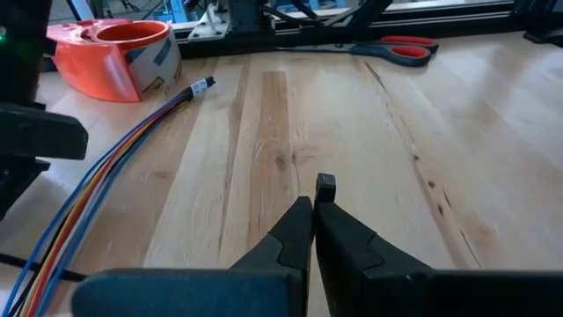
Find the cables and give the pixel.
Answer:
[105,158]

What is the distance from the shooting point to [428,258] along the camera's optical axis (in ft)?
0.491

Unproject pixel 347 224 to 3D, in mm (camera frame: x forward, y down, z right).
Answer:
(80, 18, 18)

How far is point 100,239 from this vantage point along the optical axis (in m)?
0.174

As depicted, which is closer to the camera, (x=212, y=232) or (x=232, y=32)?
(x=212, y=232)

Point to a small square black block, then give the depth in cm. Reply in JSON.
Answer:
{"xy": [325, 186], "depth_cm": 10.2}

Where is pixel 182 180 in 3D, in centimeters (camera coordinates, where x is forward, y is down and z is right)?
(20.8, 1.4, -7.4)

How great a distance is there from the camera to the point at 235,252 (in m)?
0.161

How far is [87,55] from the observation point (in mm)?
284

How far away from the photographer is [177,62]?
335 millimetres

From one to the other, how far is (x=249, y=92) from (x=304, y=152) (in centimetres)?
11.7

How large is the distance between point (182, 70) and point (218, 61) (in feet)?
0.157

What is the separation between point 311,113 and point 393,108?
74mm

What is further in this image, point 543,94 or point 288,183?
point 543,94

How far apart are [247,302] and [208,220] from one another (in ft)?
0.496

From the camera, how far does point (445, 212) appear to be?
0.170 m

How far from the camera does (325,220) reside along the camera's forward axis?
0.084m

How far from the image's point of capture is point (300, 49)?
0.375 metres

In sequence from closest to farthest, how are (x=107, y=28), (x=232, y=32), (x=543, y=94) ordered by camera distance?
(x=543, y=94)
(x=107, y=28)
(x=232, y=32)
